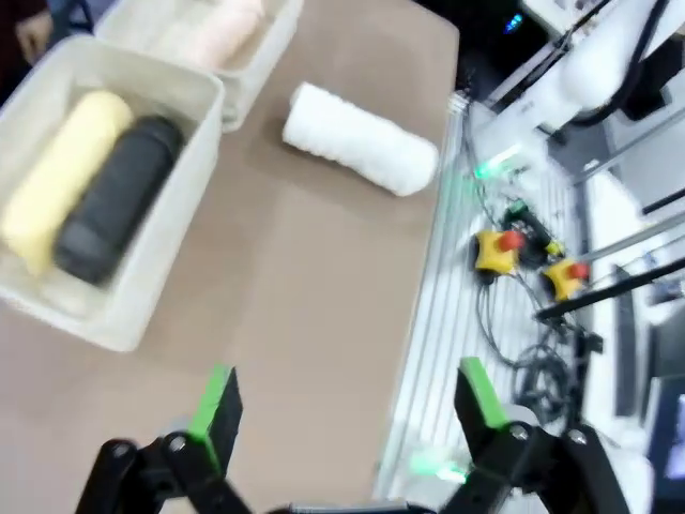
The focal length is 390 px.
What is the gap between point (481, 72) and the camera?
2.110 metres

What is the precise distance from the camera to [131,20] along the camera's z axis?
421 millimetres

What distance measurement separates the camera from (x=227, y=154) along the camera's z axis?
488mm

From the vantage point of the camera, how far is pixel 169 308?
407mm

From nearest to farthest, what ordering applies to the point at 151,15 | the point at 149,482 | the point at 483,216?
the point at 149,482 < the point at 151,15 < the point at 483,216

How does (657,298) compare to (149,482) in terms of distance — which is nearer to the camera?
(149,482)

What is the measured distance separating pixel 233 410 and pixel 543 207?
0.980 meters

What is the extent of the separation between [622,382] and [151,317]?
1063 millimetres

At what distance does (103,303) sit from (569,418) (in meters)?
0.903

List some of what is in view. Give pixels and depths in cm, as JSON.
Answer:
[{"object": "pale yellow rolled terry towel", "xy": [58, 176], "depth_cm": 32.7}]

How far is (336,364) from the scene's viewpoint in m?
0.458

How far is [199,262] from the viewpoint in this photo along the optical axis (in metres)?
0.434

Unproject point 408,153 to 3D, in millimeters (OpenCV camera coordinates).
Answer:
(90, -145, 496)

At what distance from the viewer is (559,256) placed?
82.9cm

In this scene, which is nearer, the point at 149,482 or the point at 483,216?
the point at 149,482

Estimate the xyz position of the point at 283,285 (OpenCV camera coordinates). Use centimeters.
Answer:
(-6.9, 2.7, 46.3)

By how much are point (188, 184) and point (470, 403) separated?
0.332 metres

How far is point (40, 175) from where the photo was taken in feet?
1.044
